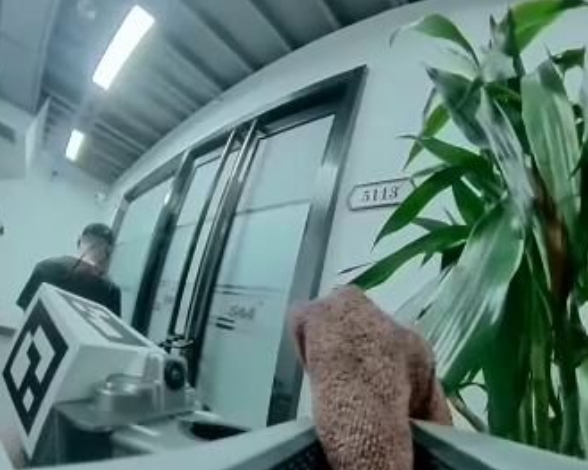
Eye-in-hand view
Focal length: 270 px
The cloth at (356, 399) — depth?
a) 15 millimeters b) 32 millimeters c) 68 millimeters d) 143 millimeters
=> c
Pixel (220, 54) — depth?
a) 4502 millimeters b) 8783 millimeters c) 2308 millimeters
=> c
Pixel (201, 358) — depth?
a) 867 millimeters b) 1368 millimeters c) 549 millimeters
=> b
